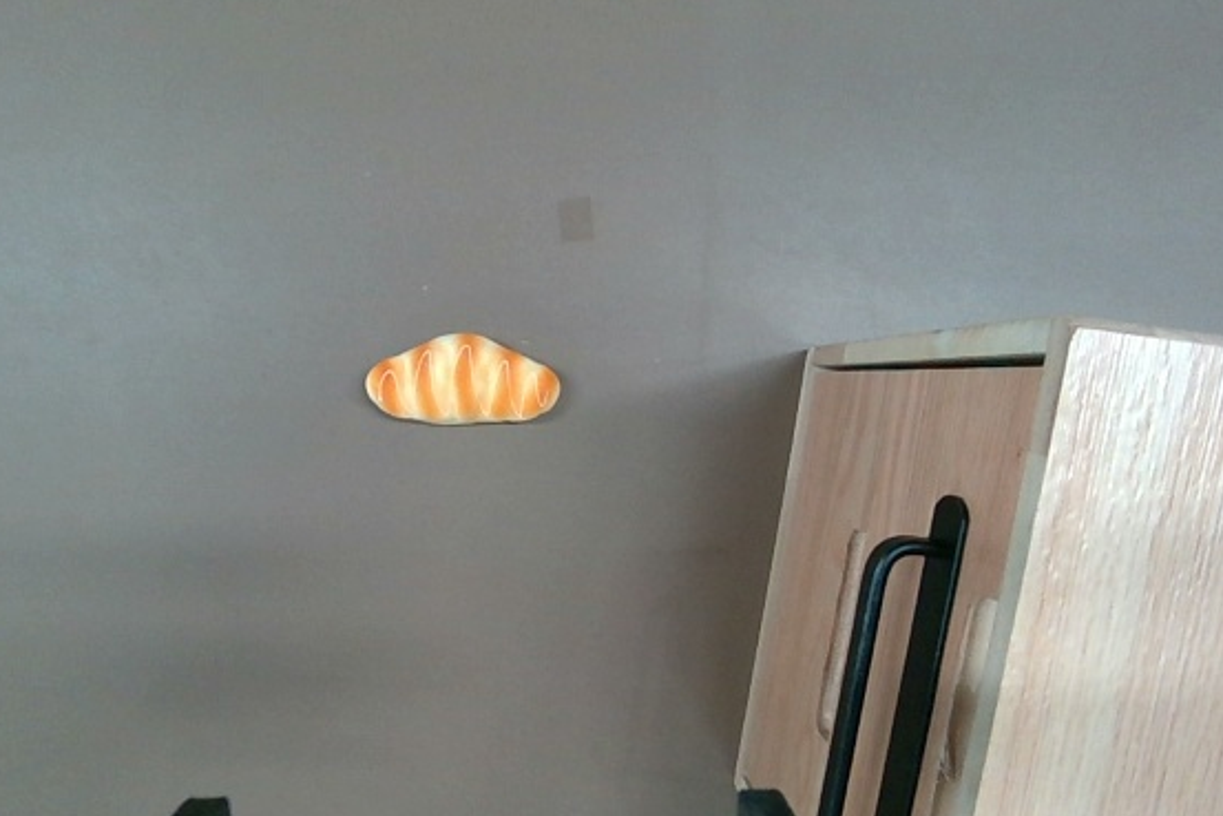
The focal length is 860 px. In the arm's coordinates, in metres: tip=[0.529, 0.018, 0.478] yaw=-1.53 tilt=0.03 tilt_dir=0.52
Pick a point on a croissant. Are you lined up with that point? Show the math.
Croissant: at (463, 381)
Spot straight below the gripper: (532, 473)
Gap right in the image ~ -0.046 m
Gap up in the image ~ 0.069 m
Image right, in the arm's axes = (cos(yaw), sin(yaw)) = (cos(-1.53), sin(-1.53)) = (0.041, -0.999)
Image up, in the arm's axes = (-sin(yaw), cos(yaw)) = (0.999, 0.041)
Move = gap right * image right + gap up * image up = -0.046 * (0.041, -0.999) + 0.069 * (0.999, 0.041) = (0.067, 0.049) m
New position = tip + move = (0.529, 0.018) + (0.067, 0.049) = (0.596, 0.067) m
Distance to move = sqrt(0.067**2 + 0.049**2) = 0.083 m
Lined up (within 0.02 m)? 0.083 >= 0.02, so no
